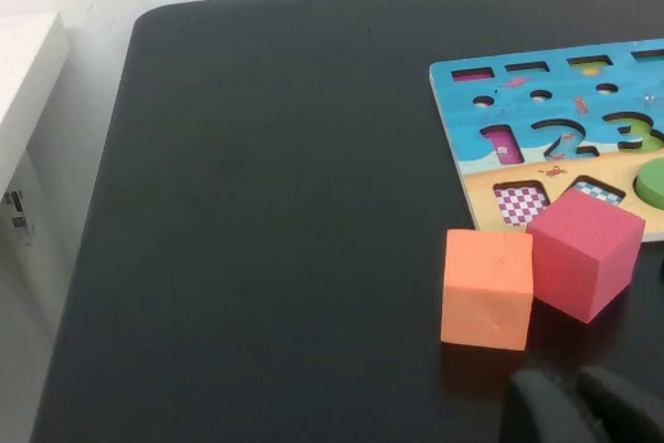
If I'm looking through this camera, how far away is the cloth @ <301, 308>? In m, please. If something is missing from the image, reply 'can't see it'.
can't see it
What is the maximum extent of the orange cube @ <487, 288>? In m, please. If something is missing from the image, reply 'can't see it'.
Probably 0.052 m.
